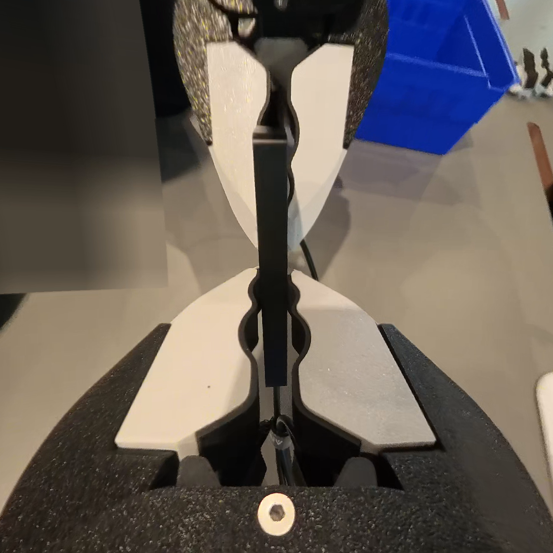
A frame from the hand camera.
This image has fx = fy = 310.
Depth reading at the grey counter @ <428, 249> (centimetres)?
34.4
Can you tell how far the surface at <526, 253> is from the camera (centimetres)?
36.2
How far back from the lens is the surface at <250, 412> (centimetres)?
6.8
